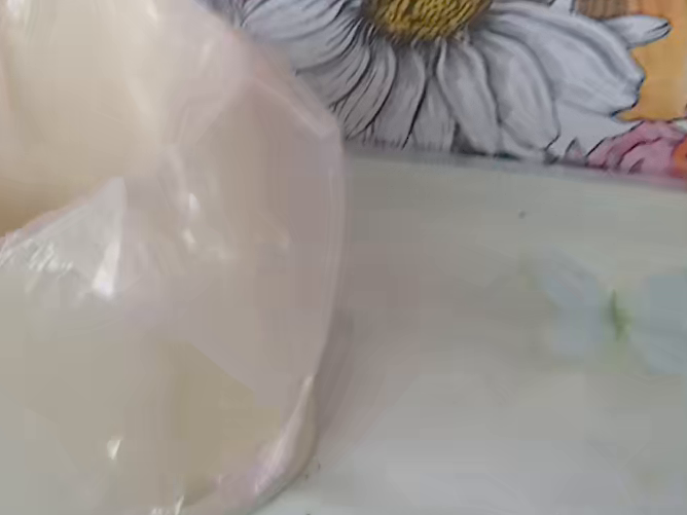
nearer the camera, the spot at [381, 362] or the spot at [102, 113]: spot at [102, 113]
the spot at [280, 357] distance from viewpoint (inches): 11
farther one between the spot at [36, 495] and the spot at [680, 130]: spot at [680, 130]
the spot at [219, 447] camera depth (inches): 12
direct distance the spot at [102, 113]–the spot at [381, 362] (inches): 9
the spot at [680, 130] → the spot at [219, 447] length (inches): 17
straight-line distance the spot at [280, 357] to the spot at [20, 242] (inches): 5
